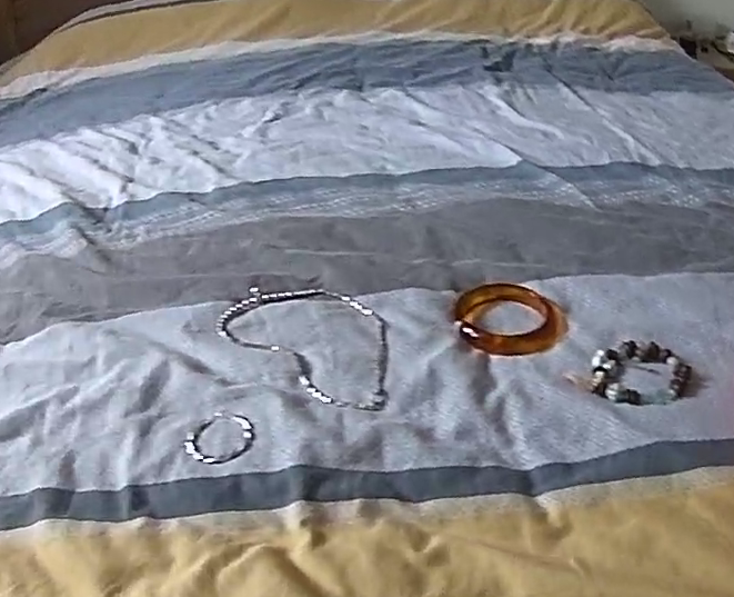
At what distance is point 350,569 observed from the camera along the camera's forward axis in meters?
0.327

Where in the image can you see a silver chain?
(373, 348)

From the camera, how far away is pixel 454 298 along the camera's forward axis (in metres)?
0.521

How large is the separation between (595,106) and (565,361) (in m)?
0.637

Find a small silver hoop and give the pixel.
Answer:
(221, 437)

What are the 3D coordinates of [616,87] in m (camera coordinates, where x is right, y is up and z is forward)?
(0.410, 0.375, 1.070)

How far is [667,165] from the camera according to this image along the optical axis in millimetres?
753

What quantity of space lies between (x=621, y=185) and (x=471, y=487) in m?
0.456

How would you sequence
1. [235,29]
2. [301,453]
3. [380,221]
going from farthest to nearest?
[235,29] > [380,221] > [301,453]

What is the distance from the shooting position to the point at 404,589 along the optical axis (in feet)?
1.035

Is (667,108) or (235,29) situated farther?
(235,29)

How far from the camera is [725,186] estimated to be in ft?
2.323

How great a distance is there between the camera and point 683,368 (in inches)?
16.89

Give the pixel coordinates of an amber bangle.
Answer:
[510, 320]

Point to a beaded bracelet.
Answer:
(641,372)

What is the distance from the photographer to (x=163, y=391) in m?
0.443

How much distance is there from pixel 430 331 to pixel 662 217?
301 millimetres

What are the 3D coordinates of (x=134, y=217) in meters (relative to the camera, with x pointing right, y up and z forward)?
(-0.244, 0.093, 0.695)

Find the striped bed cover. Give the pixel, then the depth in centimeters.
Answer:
(302,587), 31.6 centimeters

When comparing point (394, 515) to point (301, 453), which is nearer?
point (394, 515)

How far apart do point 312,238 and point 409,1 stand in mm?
1042

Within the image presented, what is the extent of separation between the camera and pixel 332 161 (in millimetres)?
786
